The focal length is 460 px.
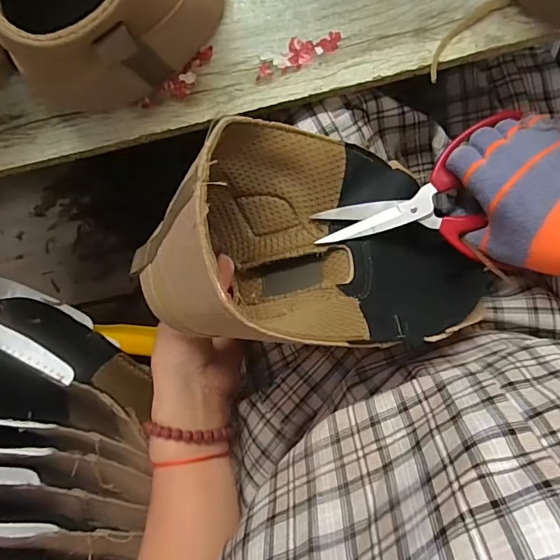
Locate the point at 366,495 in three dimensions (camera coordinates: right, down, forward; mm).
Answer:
(41, 99, 209)

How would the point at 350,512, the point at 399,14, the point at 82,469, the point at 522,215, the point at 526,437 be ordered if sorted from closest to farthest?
1. the point at 526,437
2. the point at 350,512
3. the point at 522,215
4. the point at 399,14
5. the point at 82,469

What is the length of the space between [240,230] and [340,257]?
3.25 inches

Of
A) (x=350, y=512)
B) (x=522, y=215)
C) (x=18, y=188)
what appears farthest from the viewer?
(x=18, y=188)

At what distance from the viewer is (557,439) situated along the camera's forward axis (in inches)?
6.85

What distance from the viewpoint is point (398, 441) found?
8.94 inches

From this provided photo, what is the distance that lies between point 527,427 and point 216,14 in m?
0.330

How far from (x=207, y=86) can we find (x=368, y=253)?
0.575ft

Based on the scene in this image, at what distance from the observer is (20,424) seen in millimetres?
354

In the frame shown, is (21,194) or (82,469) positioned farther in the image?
(21,194)

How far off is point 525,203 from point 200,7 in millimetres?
252

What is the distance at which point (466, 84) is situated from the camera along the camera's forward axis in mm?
380

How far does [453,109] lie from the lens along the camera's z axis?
0.389m

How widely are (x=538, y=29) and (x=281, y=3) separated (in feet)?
0.603

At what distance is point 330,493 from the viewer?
221mm

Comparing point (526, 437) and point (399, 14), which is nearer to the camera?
point (526, 437)

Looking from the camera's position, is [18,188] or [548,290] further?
[18,188]

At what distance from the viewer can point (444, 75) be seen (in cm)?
39.4

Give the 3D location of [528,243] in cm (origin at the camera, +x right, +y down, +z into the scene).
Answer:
(17.1, -2.5, 30.4)

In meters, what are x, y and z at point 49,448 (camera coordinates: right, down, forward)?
(-0.174, 0.129, 0.371)

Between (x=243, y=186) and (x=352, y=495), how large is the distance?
0.231 m

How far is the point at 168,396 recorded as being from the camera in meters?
0.349

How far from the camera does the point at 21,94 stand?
38.4 cm
